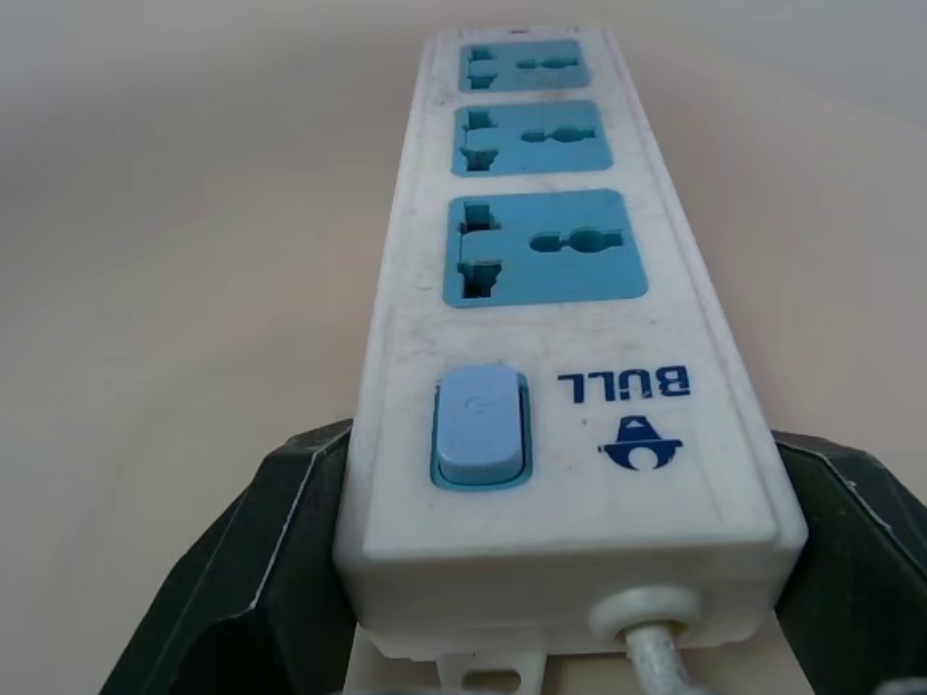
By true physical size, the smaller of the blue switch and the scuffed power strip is the blue switch.
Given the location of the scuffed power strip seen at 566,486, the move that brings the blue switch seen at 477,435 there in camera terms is 1.1 cm right, 0.6 cm down and 0.2 cm back.
